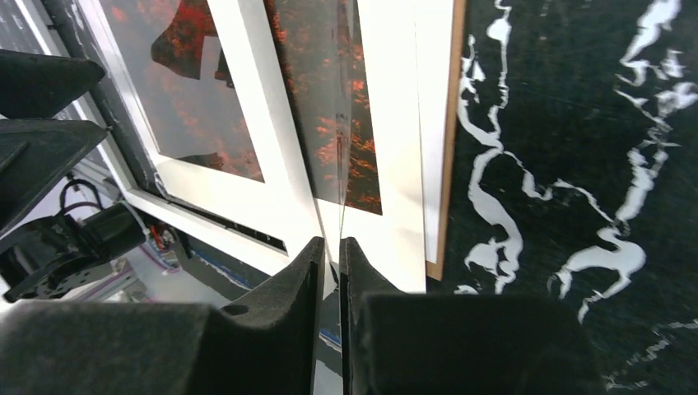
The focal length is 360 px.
Is the spot at x=105, y=173 less than 0.2 m from the camera? True or false?
False

Report the depth value at the spot at x=304, y=316. Use m.
0.096 m

Based on this photo, what's the distance between the spot at x=304, y=316 and the spot at x=318, y=233? Use m.
0.139 m

Camera distance of the spot at x=644, y=175? Use m.
0.112 m

